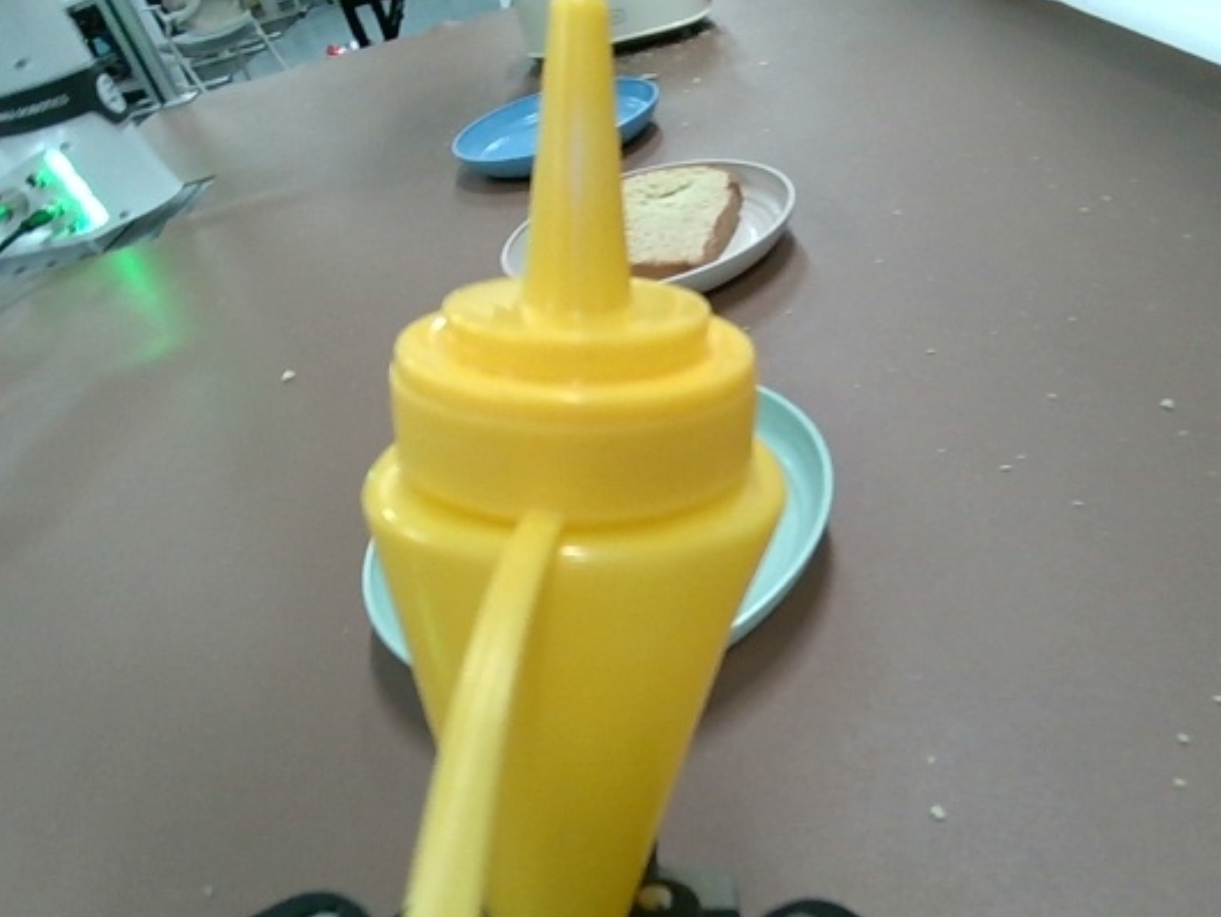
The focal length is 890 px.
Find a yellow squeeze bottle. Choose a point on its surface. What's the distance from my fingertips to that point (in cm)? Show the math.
Where the fingertips would meet: pixel (594, 833), depth ≈ 16.4 cm
Yellow squeeze bottle: pixel (572, 402), depth ≈ 7.1 cm
Forward = object depth - fingertip depth = 7.1 - 16.4 = -9.3 cm
Right of the fingertips ≈ 0.4 cm
Down from the fingertips ≈ -6.8 cm
Total distance = sqrt(forward^2 + right^2 + down^2) = sqrt((-9.3)^2 + 0.4^2 + (-6.8)^2) = 11.5 cm
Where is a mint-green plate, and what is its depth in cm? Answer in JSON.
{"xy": [782, 425], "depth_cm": 39.6}
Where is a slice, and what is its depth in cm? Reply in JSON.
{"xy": [680, 210], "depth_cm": 60.0}
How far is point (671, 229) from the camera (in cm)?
58.4
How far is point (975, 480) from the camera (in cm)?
37.2
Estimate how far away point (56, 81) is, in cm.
88.3
